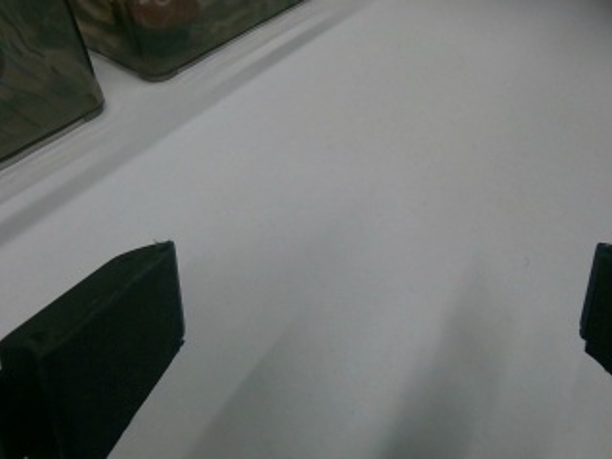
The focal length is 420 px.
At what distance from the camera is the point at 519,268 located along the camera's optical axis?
15.1 centimetres

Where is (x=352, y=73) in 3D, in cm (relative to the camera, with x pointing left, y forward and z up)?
(-2.6, 22.7, 8.6)

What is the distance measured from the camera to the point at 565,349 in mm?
132

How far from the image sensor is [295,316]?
0.447ft

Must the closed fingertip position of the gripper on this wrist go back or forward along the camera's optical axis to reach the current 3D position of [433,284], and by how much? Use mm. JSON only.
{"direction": "forward", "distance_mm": 33}

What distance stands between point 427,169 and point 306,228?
0.065 m

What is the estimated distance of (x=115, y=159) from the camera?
17.7cm

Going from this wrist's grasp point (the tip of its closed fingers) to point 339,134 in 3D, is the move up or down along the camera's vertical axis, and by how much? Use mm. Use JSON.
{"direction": "up", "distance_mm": 52}

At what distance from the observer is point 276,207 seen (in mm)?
165

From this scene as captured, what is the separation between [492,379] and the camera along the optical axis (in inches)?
4.91

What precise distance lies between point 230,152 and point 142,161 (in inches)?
1.39

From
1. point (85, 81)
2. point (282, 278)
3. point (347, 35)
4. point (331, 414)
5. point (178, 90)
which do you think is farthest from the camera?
point (347, 35)

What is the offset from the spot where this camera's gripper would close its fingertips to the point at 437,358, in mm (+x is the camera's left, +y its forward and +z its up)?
(-22, 17, -34)

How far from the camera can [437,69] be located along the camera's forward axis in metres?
0.235

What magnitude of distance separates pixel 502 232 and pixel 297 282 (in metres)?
0.086

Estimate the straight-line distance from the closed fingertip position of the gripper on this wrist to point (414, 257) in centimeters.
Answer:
4.6

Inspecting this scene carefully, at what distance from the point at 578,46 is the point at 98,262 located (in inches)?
12.22

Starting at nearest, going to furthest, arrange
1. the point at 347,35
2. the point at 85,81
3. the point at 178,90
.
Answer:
the point at 85,81 → the point at 178,90 → the point at 347,35

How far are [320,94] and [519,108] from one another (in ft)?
0.356

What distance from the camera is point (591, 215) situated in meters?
0.170

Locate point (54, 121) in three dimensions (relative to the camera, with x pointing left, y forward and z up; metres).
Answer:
(0.102, 0.178, 0.044)

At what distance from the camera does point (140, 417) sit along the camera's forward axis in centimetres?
11.6

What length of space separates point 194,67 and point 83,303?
0.595ft

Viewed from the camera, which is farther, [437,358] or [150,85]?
[150,85]

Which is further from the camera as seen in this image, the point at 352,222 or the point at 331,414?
the point at 352,222

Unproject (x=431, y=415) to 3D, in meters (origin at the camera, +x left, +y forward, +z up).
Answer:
(-0.037, 0.118, -0.054)

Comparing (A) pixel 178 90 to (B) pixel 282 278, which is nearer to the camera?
(B) pixel 282 278
